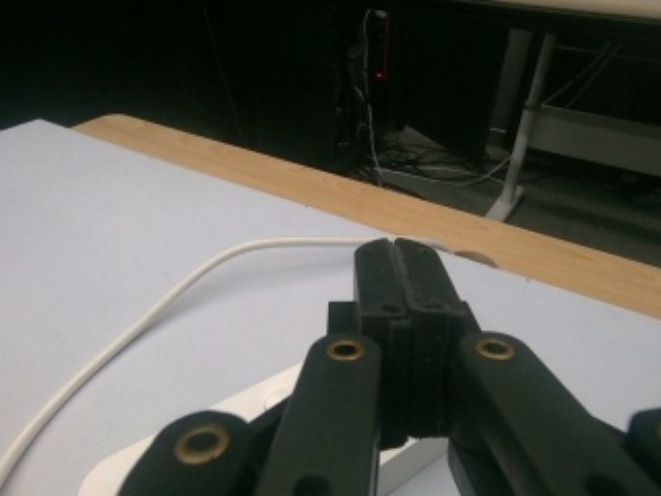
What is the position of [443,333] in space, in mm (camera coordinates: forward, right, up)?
(77, 20, -15)

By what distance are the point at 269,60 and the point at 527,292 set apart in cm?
135.5

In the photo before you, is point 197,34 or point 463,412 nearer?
point 463,412

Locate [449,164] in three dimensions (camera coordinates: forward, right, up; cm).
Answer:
(201.5, 53.8, 37.8)

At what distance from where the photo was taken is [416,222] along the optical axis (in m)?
0.43

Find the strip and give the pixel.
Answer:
[263, 395]

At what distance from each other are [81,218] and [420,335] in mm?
396

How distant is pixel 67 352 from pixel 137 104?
1.13 meters

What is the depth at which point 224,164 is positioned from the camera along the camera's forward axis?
52.4 centimetres

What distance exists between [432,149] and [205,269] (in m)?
1.97

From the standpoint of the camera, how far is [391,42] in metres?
1.97

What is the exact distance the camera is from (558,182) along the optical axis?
5.960 ft

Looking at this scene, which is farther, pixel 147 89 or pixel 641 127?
pixel 641 127

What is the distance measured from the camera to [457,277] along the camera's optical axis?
333mm

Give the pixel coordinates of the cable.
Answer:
(143, 319)

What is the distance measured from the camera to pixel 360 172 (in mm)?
1922

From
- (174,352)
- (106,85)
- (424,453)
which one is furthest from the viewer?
(106,85)

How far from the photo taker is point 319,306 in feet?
1.01

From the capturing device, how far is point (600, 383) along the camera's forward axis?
25.8cm
